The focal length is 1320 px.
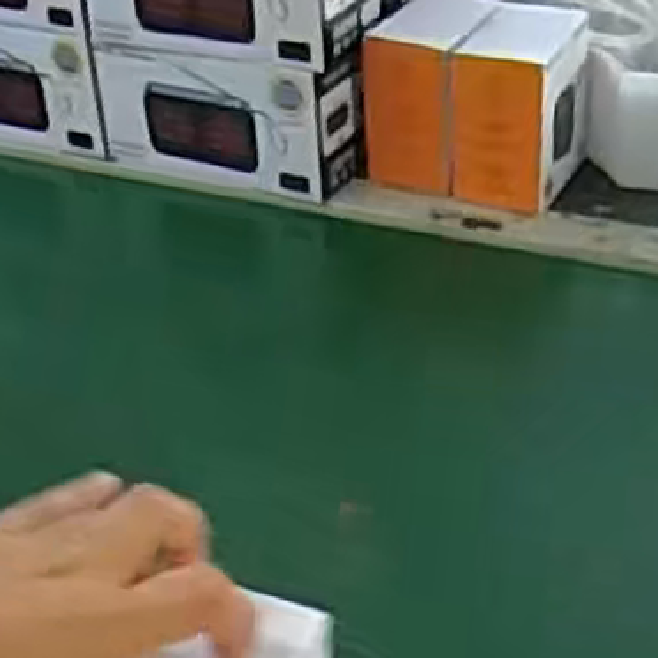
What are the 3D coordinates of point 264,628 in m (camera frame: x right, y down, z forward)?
(-0.021, 0.097, 0.436)

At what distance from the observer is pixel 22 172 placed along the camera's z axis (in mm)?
1045

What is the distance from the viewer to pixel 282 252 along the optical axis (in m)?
0.94

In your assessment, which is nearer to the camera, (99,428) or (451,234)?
(451,234)

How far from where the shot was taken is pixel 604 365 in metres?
0.96

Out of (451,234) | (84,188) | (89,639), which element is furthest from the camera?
(84,188)

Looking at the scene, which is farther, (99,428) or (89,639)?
(99,428)

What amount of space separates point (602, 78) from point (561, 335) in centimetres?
18.6

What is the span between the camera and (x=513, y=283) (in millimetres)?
956

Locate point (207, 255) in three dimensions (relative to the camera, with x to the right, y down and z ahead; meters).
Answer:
(-0.092, -0.056, 1.000)

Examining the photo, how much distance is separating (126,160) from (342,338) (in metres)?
0.21

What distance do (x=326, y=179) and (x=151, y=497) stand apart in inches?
19.19

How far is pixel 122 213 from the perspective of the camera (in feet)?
3.36

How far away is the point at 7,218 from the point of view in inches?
42.38

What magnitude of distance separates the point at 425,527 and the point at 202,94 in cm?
36.1

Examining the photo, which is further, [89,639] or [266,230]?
[266,230]

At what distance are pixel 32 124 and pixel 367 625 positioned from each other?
45.9 centimetres

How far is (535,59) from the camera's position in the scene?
835 mm

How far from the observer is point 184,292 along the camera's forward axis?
1.03m

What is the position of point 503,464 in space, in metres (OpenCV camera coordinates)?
(0.127, 0.099, 0.989)

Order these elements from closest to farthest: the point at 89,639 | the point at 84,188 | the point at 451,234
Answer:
the point at 89,639 < the point at 451,234 < the point at 84,188

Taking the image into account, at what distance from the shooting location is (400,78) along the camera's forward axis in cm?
88.5

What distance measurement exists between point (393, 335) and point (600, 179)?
18.5cm
